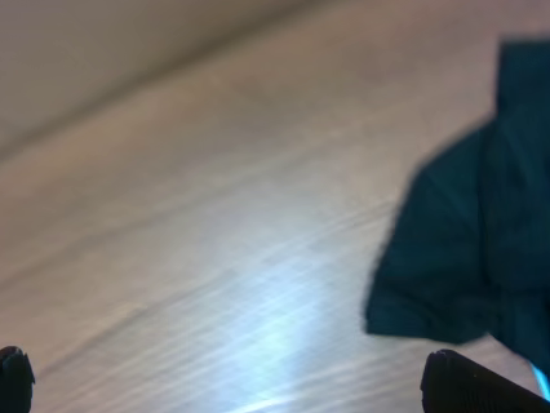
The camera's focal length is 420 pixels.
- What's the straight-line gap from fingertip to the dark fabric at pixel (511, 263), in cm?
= 36.1
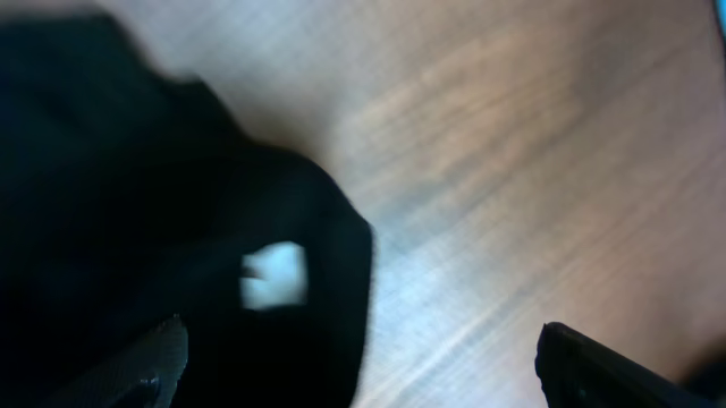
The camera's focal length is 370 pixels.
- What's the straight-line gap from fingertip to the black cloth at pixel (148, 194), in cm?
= 13.7
